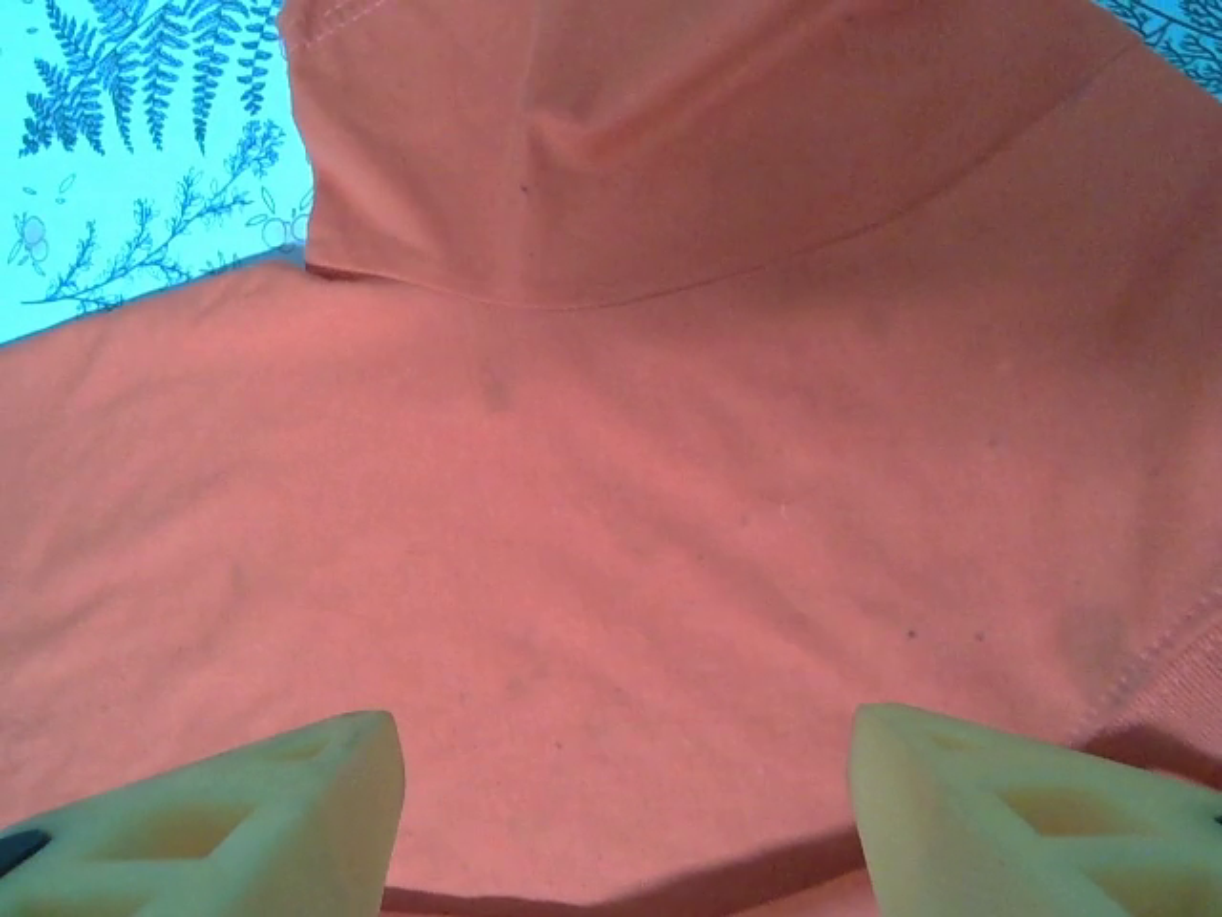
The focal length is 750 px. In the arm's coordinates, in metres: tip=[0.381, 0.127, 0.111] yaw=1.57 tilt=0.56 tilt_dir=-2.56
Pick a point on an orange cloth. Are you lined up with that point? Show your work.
Orange cloth: at (875, 434)
Where the gripper would land: (748, 609)
Gap right in the picture ≈ 0.031 m
Gap up in the picture ≈ 0.042 m
Picture right, in the arm's axes = (cos(yaw), sin(yaw)) = (cos(1.57), sin(1.57)) = (0.001, 1.000)
Picture up, in the arm's axes = (-sin(yaw), cos(yaw)) = (-1.000, 0.001)
Move = gap right × picture right + gap up × picture up = 0.031 × (0.001, 1.000) + 0.042 × (-1.000, 0.001) = (-0.042, 0.031) m
New position = tip + move = (0.381, 0.127) + (-0.042, 0.031) = (0.339, 0.158) m
Length of the move = √((-0.042)² + 0.031²) = 0.052 m
Lined up (within 0.02 m)? 0.052 ≥ 0.02, so no
